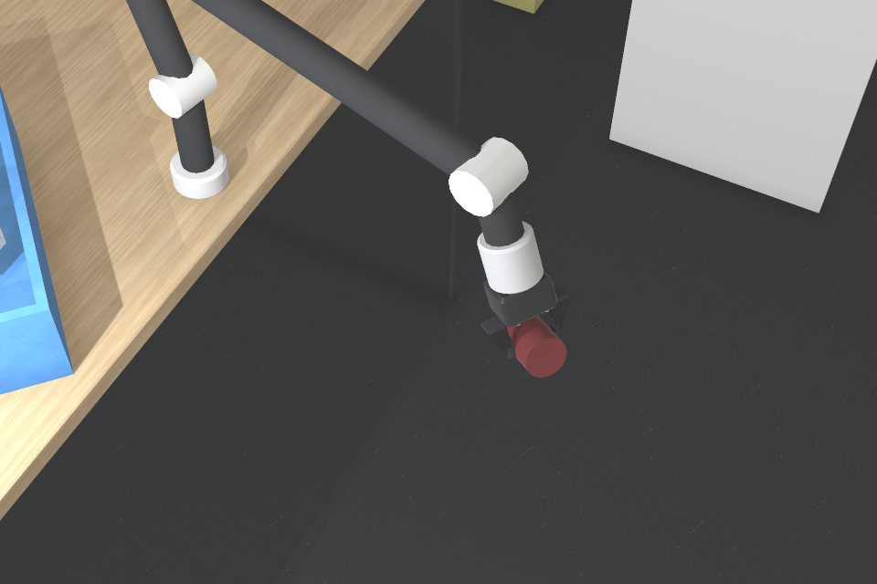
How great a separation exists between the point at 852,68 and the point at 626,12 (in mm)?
850

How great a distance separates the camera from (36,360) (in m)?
1.38

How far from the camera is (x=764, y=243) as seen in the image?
106.40 inches

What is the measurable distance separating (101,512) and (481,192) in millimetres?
1355

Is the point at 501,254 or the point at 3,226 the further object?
the point at 3,226

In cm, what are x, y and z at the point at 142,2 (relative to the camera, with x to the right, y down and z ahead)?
(-32.7, -32.1, 138.7)

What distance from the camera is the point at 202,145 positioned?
1534mm

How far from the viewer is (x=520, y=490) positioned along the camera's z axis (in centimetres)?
231.7

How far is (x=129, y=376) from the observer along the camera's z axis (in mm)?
2464

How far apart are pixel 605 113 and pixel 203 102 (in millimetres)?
1611

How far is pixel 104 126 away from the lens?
5.460ft

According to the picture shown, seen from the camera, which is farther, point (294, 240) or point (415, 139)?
point (294, 240)

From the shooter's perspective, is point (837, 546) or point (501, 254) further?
point (837, 546)

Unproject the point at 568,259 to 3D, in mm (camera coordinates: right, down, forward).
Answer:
(277, -69, 2666)

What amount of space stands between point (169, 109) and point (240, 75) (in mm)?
273

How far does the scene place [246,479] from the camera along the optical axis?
232.3 cm

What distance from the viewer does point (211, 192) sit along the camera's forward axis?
157.7cm

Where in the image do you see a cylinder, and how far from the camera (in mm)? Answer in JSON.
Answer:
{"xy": [537, 347], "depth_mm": 1316}
